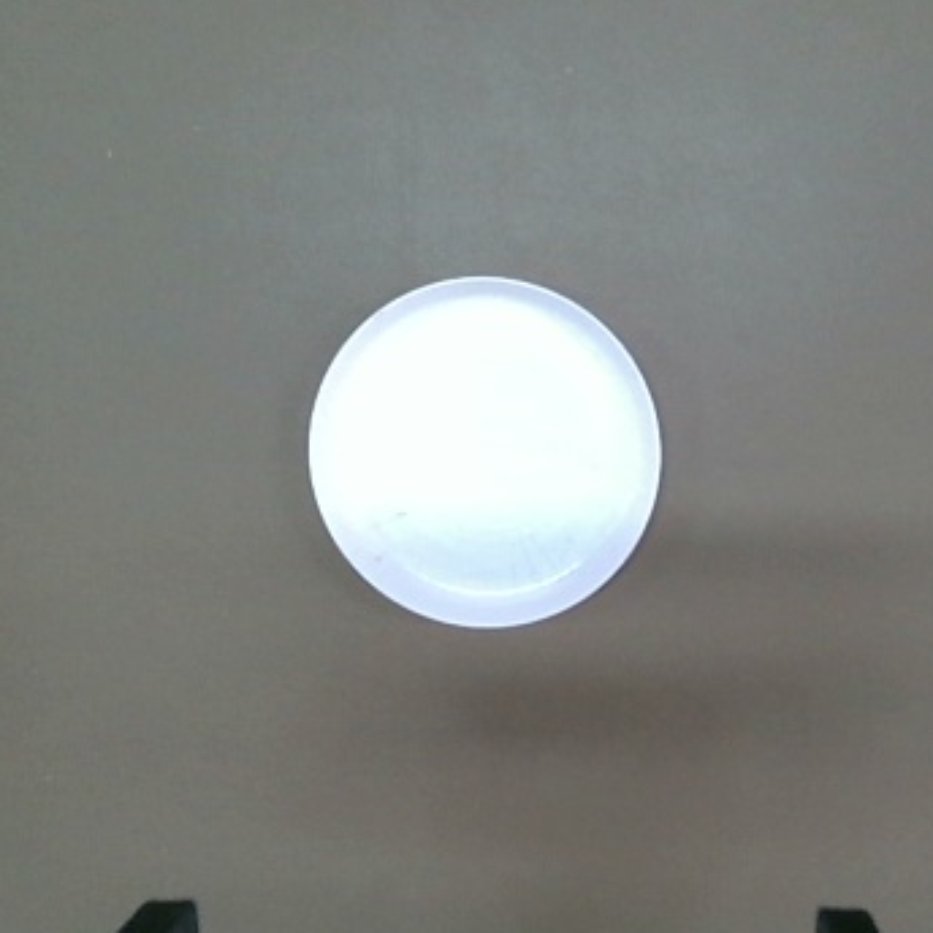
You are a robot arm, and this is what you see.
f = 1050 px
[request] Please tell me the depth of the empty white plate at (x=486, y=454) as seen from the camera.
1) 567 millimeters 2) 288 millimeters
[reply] 1
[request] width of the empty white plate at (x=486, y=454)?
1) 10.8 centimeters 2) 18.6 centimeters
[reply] 2
